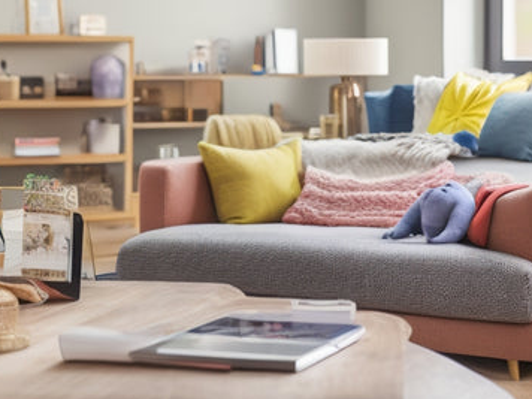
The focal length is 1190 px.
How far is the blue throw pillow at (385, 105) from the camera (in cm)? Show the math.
Endpoints: (365, 109), (414, 109)
Real span ≈ 22.8 cm
Apparent span = 414 - 365 = 49 px
Distance = focal length * real span / apparent span = 1190 * 22.8 / 49 = 553.7 cm
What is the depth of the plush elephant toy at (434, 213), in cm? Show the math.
Endpoints: (383, 235), (466, 234)
Real span ≈ 27.9 cm
Apparent span = sqrt((466 - 383)^2 + (235 - 234)^2) = 83 px
Distance = focal length * real span / apparent span = 1190 * 27.9 / 83 = 400.0 cm
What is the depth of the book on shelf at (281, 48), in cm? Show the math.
Endpoints: (281, 27), (281, 74)
Real span ≈ 27.4 cm
Apparent span = 74 - 27 = 47 px
Distance = focal length * real span / apparent span = 1190 * 27.4 / 47 = 693.7 cm
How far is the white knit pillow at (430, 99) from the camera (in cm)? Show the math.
Endpoints: (427, 76), (426, 132)
Real span ≈ 25.7 cm
Apparent span = sqrt((427 - 426)^2 + (132 - 76)^2) = 56 px
Distance = focal length * real span / apparent span = 1190 * 25.7 / 56 = 546.1 cm
